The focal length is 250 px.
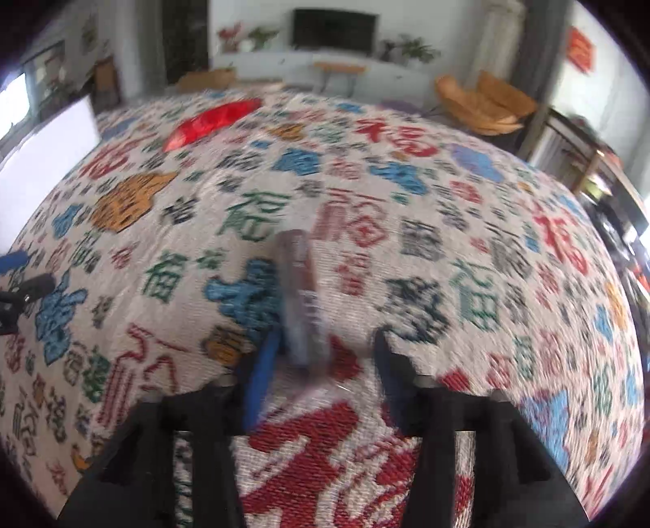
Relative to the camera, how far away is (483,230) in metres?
0.196

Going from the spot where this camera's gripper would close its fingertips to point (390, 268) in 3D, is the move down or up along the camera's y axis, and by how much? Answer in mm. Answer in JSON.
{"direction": "up", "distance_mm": 37}

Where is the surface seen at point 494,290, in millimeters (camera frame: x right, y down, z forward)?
(130, 16, 157)

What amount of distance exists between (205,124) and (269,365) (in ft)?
0.904

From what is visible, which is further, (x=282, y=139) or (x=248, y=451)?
(x=282, y=139)

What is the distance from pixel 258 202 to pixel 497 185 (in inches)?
11.59

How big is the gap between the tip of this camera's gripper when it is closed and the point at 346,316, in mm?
19

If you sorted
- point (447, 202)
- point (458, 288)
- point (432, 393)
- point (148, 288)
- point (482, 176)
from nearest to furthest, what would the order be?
point (432, 393) < point (148, 288) < point (458, 288) < point (447, 202) < point (482, 176)

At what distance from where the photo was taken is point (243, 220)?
0.574 ft

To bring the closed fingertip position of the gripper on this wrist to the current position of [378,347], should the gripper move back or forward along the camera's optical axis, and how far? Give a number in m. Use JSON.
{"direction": "back", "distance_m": 0.026}

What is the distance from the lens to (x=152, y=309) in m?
0.127

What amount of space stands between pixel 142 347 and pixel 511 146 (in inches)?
100.20

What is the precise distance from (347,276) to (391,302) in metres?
0.031

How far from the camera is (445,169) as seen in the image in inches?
10.04

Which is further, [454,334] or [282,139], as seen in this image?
[282,139]

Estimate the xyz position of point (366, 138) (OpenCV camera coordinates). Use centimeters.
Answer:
(5.5, -16.0, 27.5)

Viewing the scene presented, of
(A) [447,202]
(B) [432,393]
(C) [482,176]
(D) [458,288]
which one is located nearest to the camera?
(B) [432,393]

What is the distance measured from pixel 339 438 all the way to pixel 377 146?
286 millimetres

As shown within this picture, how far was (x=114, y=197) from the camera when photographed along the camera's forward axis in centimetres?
18.7

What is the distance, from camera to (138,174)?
0.209 m

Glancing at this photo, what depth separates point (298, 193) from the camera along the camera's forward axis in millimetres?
197

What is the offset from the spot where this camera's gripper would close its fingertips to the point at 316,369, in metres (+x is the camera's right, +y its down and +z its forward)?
(-0.004, 0.011, -0.018)

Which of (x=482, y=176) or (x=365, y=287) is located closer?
(x=365, y=287)

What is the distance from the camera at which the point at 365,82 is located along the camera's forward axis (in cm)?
191.1

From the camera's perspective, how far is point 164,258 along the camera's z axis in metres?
0.149

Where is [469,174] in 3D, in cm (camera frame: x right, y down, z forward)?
(18.5, -12.0, 26.0)
